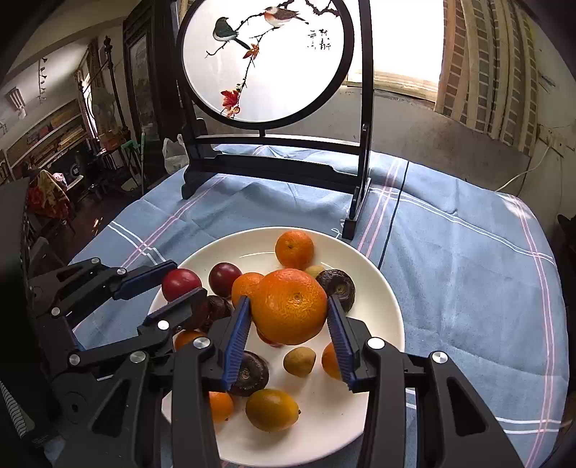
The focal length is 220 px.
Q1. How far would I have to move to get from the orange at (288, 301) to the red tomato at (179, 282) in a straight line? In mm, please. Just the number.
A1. 90

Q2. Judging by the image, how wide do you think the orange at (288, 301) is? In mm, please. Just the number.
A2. 40

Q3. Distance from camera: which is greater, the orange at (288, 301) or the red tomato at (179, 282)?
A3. red tomato

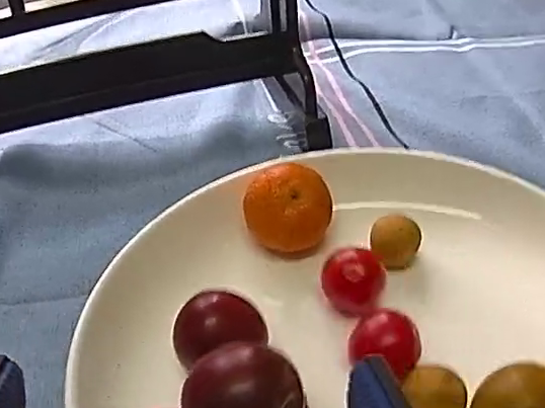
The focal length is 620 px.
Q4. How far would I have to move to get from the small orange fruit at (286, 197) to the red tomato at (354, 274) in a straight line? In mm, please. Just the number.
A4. 52

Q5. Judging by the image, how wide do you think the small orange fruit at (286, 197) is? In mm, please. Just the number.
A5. 43

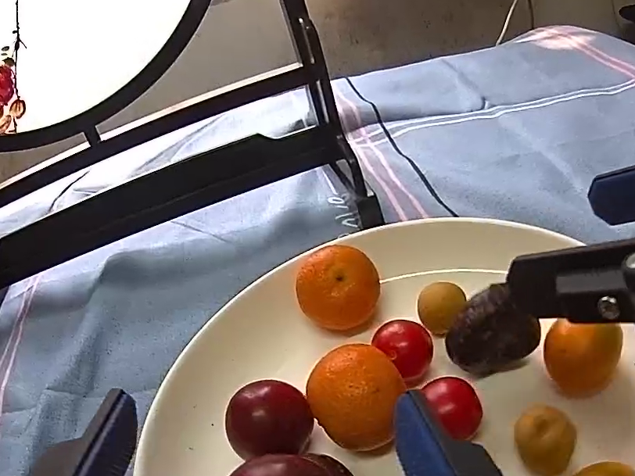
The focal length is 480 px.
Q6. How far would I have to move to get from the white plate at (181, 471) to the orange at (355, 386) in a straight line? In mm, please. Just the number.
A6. 88

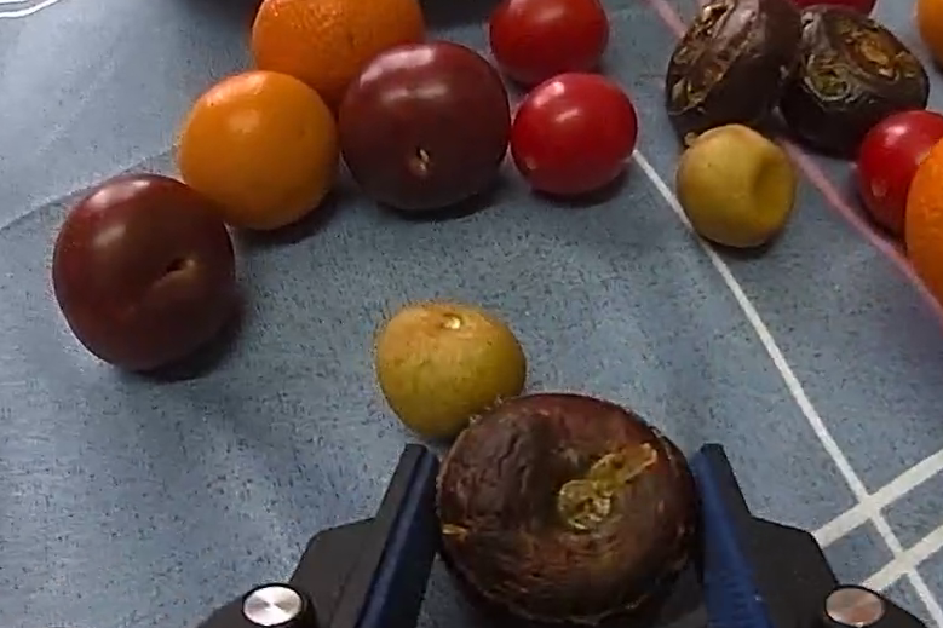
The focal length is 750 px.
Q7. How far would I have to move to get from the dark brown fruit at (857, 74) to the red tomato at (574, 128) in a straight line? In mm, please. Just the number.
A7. 73

